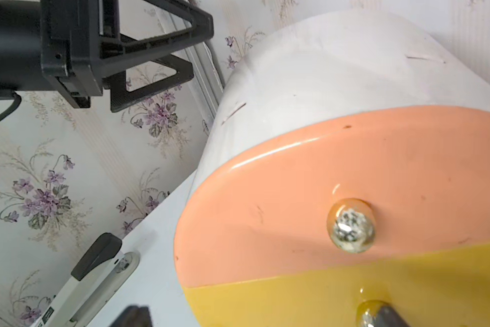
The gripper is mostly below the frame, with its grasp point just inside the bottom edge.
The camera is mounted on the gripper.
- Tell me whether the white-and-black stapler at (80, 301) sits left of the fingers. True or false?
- True.
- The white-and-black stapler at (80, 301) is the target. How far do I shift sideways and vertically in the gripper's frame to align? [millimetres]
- Left: 221 millimetres and down: 285 millimetres.
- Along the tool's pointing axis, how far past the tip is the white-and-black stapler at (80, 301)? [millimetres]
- Approx. 229 millimetres.
